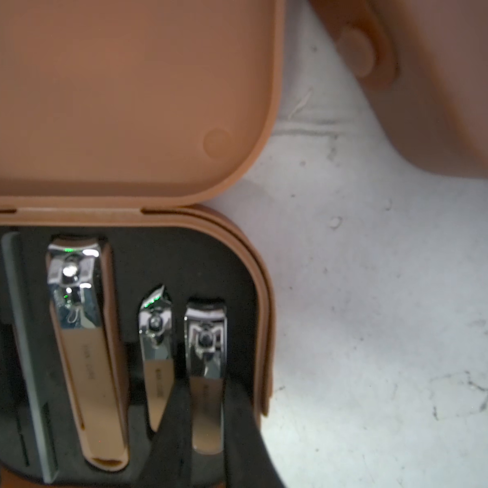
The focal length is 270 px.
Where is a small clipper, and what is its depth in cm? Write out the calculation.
Location: (205, 314)
Edge pixels: (205, 301), (205, 454)
Apparent size = 454 - 301 = 153 px
Actual size ≈ 5.2 cm
Depth = focal length · actual size / apparent size = 270 · 5.2 / 153 = 9.2 cm
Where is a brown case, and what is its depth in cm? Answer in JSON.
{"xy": [88, 114], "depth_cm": 7.9}
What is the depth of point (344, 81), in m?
0.08
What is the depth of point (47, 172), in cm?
8.3
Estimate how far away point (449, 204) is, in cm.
8.9
